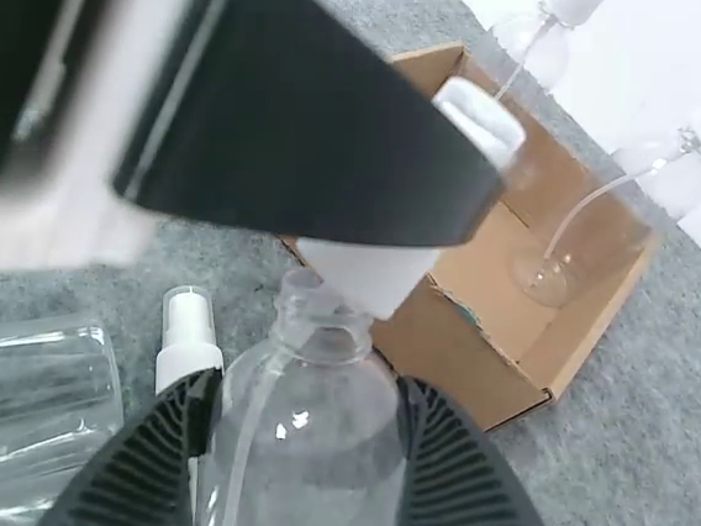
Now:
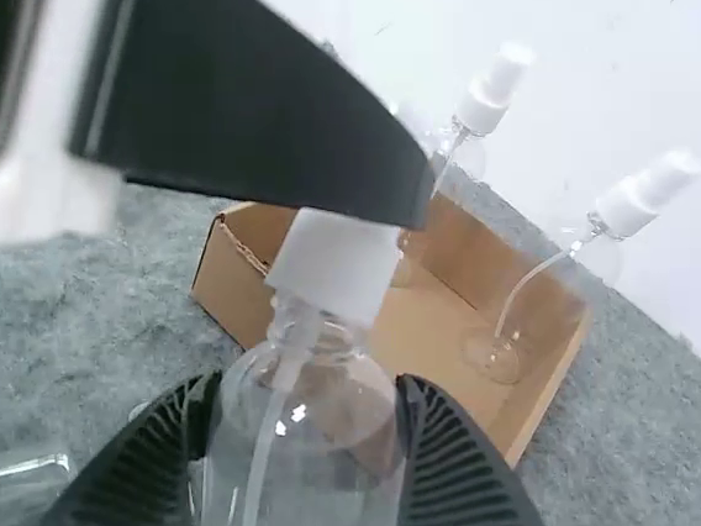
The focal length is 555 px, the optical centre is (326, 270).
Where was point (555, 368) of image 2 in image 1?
[613, 294]
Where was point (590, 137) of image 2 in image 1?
[678, 49]
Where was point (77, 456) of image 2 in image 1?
[111, 333]
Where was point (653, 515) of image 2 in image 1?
[683, 451]
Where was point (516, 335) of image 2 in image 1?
[567, 258]
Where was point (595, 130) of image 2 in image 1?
[684, 41]
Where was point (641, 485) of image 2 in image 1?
[675, 422]
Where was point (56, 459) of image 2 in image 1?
[90, 335]
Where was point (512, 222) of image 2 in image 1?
[574, 139]
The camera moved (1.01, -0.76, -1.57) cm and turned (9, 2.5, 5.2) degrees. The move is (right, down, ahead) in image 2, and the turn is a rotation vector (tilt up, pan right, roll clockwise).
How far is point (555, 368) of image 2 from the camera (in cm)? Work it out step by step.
Match in image 1: (613, 294)
Lens distortion: small
Corrected for the turn = (613, 294) rotated by (-9, -2.5, -5.2) degrees = (592, 356)
Parallax in x = 592 - 555 = 37 px
Pixels from centre = 592 - 326 = 266 px
Depth = (focal length * move right - pixels from centre * move ahead) / parallax = (555 * 1.01 - 266 * (-1.57)) / 37 = (560.55 - (-417.62)) / 37 = 978.17 / 37 = 26.4 cm
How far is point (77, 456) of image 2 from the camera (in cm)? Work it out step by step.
Match in image 1: (111, 333)
Lens distortion: small
Corrected for the turn = (111, 333) rotated by (-9, -2.5, -5.2) degrees = (86, 447)
Parallax in x = 86 - 77 = 9 px, too small to triangulate
Depth ~ 20.9 cm
